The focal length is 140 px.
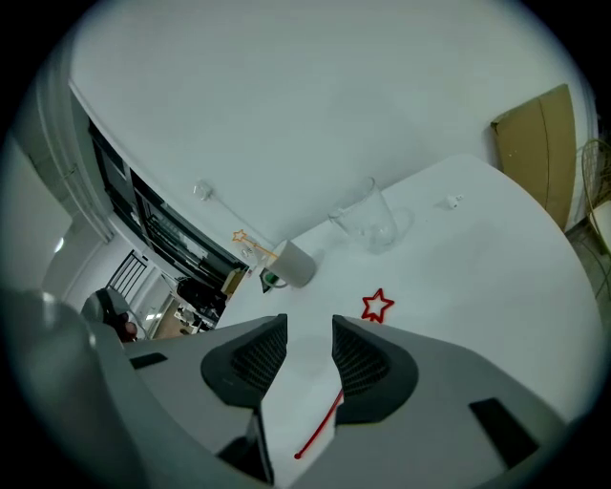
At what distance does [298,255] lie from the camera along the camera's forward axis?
0.32m

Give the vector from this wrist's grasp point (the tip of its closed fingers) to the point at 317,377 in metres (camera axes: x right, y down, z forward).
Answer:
(0.020, 0.126, 0.047)

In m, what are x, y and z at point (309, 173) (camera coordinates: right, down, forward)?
(0.008, -0.251, 0.481)

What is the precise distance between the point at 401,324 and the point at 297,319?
194mm

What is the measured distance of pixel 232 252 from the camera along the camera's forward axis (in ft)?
3.29

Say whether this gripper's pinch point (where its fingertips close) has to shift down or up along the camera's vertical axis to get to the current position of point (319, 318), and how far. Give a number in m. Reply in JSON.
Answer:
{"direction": "down", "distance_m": 0.073}

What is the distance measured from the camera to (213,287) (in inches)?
118.91

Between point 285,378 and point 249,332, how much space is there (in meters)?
0.20

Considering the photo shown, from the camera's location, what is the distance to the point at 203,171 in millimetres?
570

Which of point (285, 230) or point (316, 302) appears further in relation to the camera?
point (285, 230)

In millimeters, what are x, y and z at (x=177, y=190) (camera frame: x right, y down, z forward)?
(-815, -336, 692)

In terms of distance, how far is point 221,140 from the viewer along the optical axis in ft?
1.47

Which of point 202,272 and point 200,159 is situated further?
point 202,272

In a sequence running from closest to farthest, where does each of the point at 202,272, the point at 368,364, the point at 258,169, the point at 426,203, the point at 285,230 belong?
the point at 368,364, the point at 426,203, the point at 258,169, the point at 285,230, the point at 202,272

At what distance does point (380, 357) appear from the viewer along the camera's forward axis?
54 millimetres

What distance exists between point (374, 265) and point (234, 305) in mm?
743

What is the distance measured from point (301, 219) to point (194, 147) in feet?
1.98

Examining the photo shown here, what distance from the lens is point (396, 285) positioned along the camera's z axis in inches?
6.59

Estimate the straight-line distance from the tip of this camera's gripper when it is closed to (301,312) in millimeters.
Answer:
186

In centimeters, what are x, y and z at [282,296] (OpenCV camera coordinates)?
(-6.8, 14.1, 37.4)

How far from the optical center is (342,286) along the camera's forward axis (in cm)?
24.1

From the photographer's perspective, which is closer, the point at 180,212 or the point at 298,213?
the point at 298,213

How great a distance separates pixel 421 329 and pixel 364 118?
48.6 centimetres

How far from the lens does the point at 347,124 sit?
0.34 m

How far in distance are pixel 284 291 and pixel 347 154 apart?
454mm

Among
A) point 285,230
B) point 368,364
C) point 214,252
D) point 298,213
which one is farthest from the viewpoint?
point 214,252

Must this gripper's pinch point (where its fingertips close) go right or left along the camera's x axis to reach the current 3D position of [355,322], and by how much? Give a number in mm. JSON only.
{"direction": "right", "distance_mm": 40}
